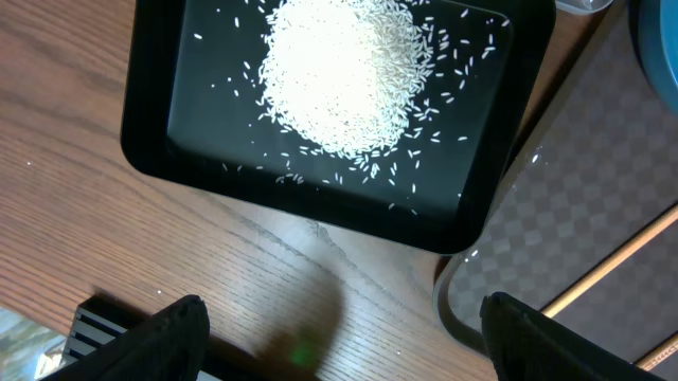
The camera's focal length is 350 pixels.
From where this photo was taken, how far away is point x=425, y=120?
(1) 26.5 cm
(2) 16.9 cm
(1)
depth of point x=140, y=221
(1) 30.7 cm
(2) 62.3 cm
(1)
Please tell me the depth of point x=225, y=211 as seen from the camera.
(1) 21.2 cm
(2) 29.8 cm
(2)
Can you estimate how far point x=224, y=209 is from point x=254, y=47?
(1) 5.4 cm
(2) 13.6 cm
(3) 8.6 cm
(2)
